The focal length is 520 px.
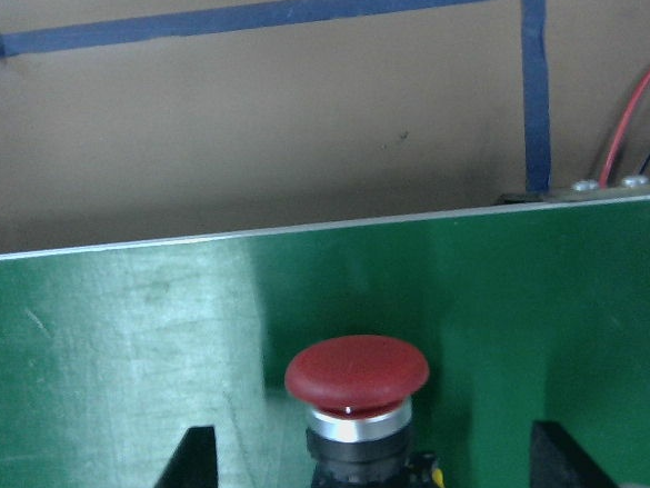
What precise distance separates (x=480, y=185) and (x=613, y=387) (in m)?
0.097

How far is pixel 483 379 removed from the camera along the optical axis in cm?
15.8

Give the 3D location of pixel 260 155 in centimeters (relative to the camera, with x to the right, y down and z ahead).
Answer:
(-2.8, -3.9, 22.7)

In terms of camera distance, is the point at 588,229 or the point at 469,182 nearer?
the point at 588,229

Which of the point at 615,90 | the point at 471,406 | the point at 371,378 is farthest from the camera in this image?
the point at 615,90

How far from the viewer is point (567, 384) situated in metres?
0.156

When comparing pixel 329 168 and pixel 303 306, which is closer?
pixel 303 306

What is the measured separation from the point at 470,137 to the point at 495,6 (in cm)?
5.3

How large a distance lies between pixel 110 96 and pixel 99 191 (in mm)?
43

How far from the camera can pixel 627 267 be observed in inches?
5.88

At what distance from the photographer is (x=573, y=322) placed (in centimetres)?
15.3

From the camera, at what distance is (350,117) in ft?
0.727

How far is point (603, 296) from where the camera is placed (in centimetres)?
15.1

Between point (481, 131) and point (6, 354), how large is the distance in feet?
0.649

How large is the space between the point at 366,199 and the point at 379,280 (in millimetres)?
73

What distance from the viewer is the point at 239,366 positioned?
0.166 metres

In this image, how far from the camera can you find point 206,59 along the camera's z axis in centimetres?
22.5

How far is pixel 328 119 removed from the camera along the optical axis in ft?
0.730

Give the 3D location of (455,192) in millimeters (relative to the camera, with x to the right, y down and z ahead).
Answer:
(56, -22, 220)

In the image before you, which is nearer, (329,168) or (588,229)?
(588,229)

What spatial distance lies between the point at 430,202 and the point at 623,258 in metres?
0.087

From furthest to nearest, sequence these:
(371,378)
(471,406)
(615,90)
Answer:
(615,90) > (471,406) > (371,378)

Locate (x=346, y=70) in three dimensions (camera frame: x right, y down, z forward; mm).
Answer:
(9, -74, 220)
